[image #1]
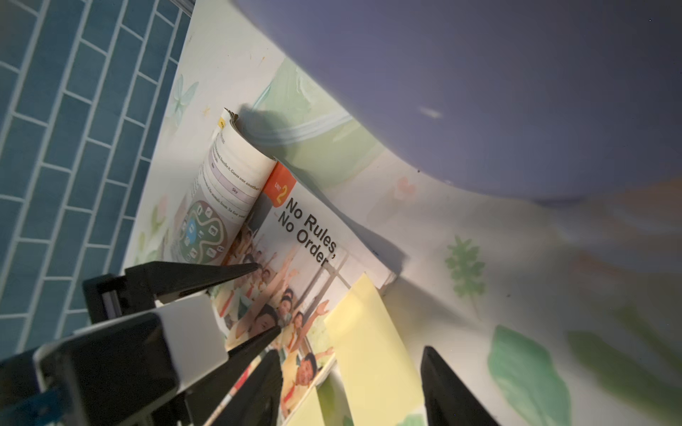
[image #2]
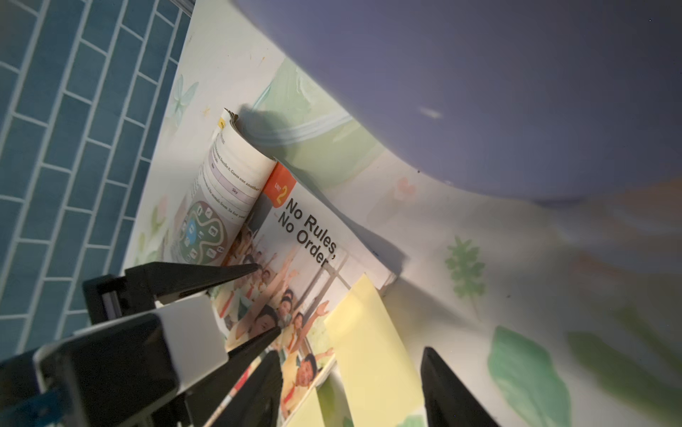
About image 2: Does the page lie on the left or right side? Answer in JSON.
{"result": "left"}
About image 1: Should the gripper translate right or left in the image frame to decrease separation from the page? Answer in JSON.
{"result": "left"}
